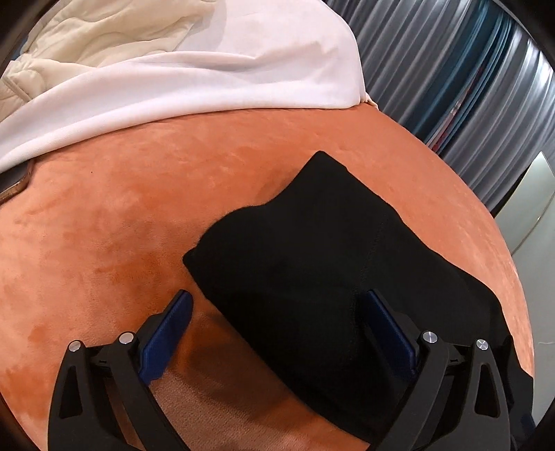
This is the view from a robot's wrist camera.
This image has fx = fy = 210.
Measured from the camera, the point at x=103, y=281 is 85 millimeters away.
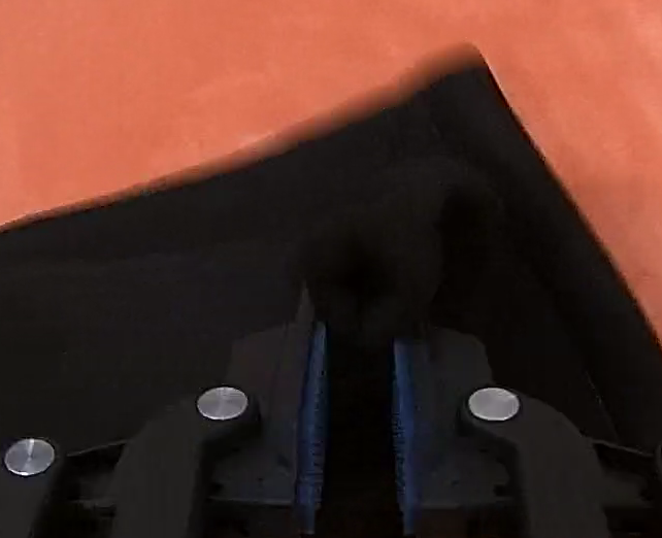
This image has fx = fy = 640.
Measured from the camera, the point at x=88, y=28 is 258 millimeters away.
